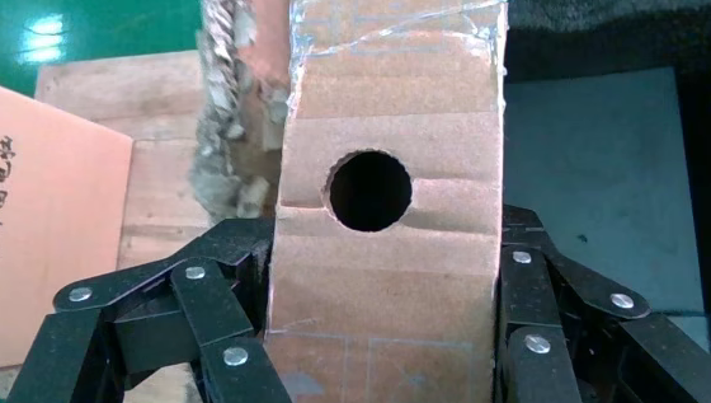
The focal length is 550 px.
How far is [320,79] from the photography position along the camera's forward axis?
0.133 meters

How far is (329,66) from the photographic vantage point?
13.3cm

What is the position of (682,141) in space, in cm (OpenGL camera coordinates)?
(23.1, 4.2, -38.1)

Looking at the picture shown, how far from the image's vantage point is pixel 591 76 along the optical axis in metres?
0.402

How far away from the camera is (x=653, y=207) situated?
38.4 cm

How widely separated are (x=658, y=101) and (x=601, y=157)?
2.21 inches

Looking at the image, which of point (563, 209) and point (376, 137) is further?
point (563, 209)

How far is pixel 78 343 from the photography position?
98 millimetres

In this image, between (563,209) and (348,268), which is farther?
(563,209)

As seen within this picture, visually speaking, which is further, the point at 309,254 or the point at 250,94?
the point at 250,94

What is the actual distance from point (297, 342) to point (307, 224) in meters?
0.027

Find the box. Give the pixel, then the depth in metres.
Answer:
(389,123), 0.129 metres

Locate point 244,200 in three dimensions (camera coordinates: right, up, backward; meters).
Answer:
(-0.042, 0.001, -0.212)

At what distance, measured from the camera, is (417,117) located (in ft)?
0.419

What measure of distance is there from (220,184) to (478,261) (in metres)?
0.114

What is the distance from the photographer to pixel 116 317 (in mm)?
109

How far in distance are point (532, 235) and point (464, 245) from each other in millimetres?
25

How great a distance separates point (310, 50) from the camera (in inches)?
5.27
